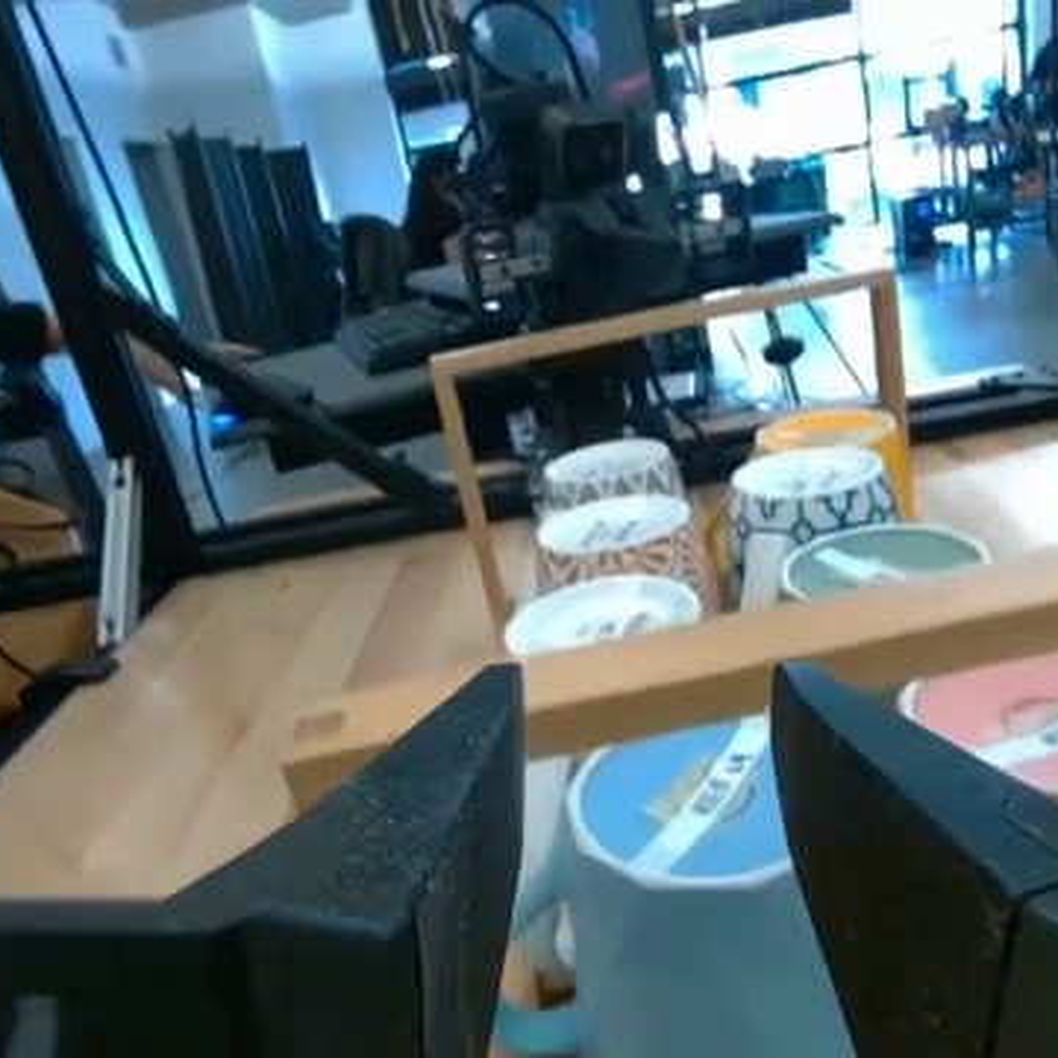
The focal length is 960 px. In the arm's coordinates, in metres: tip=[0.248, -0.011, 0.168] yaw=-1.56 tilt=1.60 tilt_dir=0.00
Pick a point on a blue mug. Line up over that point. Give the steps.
Blue mug: pixel (703, 983)
Where the gripper would land: below the image
Error right in the image ≈ 0.000 m
Error up in the image ≈ 0.068 m
Image right, in the arm's axes = (cos(yaw), sin(yaw)) = (cos(-1.56), sin(-1.56)) = (0.011, -1.000)
Image up, in the arm's axes = (-sin(yaw), cos(yaw)) = (1.000, 0.011)
Move = error right · image right + error up · image up = 0.000 · (0.011, -1.000) + 0.068 · (1.000, 0.011) = (0.068, 0.001) m
Target = tip + move = (0.248, -0.011) + (0.068, 0.001) = (0.316, -0.010) m
Distance to move = √(0.068² + 0.001²) = 0.068 m
Already lined up (within 0.02 m)? 0.068 ≥ 0.02, so no
